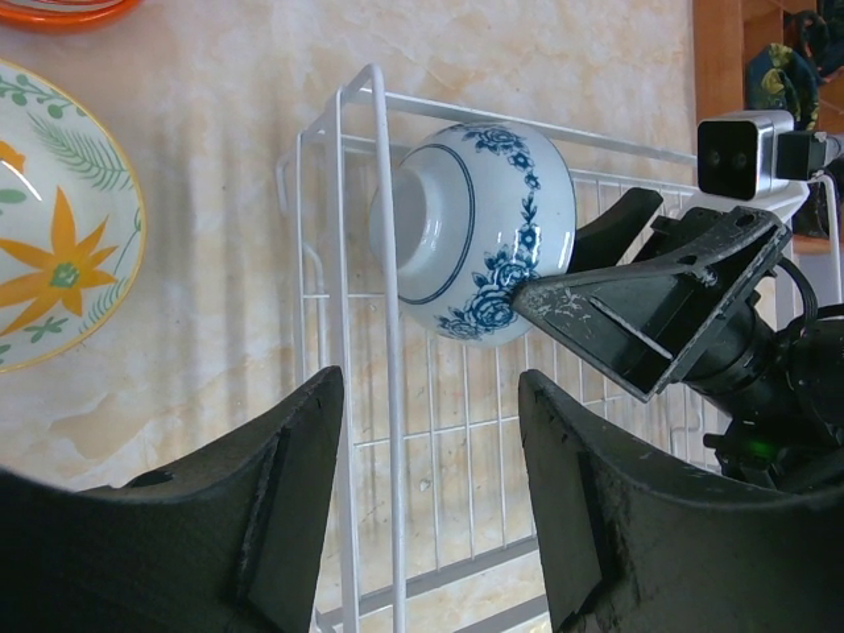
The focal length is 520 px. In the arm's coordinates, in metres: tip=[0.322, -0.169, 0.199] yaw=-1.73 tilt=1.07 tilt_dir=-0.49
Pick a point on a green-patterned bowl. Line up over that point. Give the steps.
Green-patterned bowl: at (71, 203)
Where the gripper would land: (276, 378)
Offset right in the image ≈ -0.105 m
Offset up in the image ≈ 0.080 m
Image right, in the arm's axes = (cos(yaw), sin(yaw)) = (cos(-1.73), sin(-1.73)) = (-0.159, -0.987)
Image up, in the arm's axes = (-sin(yaw), cos(yaw)) = (0.987, -0.159)
Move = offset right × image right + offset up × image up = -0.105 × (-0.159, -0.987) + 0.080 × (0.987, -0.159) = (0.096, 0.091) m
Goal = tip + move = (0.322, -0.169) + (0.096, 0.091) = (0.418, -0.078) m
Distance to move = √(0.096² + 0.091²) = 0.132 m
Lined up before moving (within 0.02 m)? 0.132 ≥ 0.02, so no
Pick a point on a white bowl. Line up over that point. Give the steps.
White bowl: at (484, 214)
Where the gripper would land: (276, 378)
Offset right in the image ≈ 0.051 m
Offset up in the image ≈ 0.070 m
Image right, in the arm's axes = (cos(yaw), sin(yaw)) = (cos(-1.73), sin(-1.73)) = (-0.159, -0.987)
Image up, in the arm's axes = (-sin(yaw), cos(yaw)) = (0.987, -0.159)
Move = offset right × image right + offset up × image up = 0.051 × (-0.159, -0.987) + 0.070 × (0.987, -0.159) = (0.061, -0.061) m
Goal = tip + move = (0.322, -0.169) + (0.061, -0.061) = (0.383, -0.230) m
Distance to move = √(0.061² + (-0.061)²) = 0.086 m
Lined up before moving (within 0.02 m)? 0.086 ≥ 0.02, so no
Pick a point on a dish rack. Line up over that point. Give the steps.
Dish rack: at (431, 414)
Where the gripper would land: (276, 378)
Offset right in the image ≈ 0.109 m
Offset up in the image ≈ -0.025 m
Image right, in the arm's axes = (cos(yaw), sin(yaw)) = (cos(-1.73), sin(-1.73)) = (-0.159, -0.987)
Image up, in the arm's axes = (-sin(yaw), cos(yaw)) = (0.987, -0.159)
Move = offset right × image right + offset up × image up = 0.109 × (-0.159, -0.987) + (-0.025) × (0.987, -0.159) = (-0.042, -0.104) m
Goal = tip + move = (0.322, -0.169) + (-0.042, -0.104) = (0.280, -0.273) m
Distance to move = √((-0.042)² + (-0.104)²) = 0.112 m
Lined up before moving (within 0.02 m)? 0.112 ≥ 0.02, so no
